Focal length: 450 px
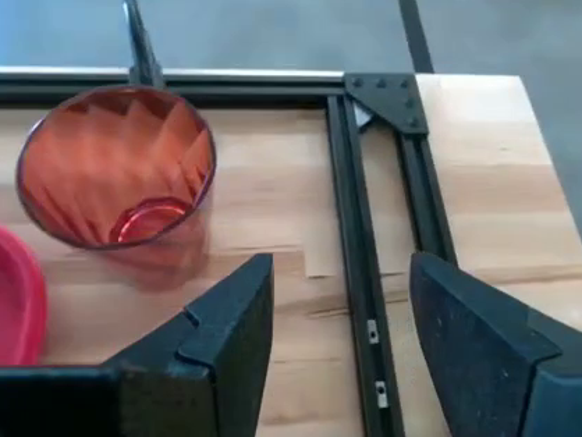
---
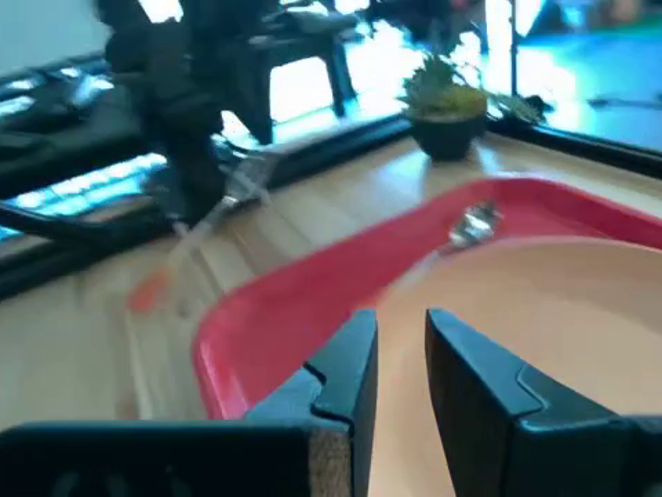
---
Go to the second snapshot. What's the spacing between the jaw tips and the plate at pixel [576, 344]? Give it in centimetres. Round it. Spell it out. twenty-two centimetres
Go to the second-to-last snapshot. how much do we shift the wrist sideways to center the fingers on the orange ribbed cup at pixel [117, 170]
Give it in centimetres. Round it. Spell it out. twelve centimetres to the left
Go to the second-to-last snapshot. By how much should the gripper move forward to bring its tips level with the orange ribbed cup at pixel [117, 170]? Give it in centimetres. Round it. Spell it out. sixteen centimetres
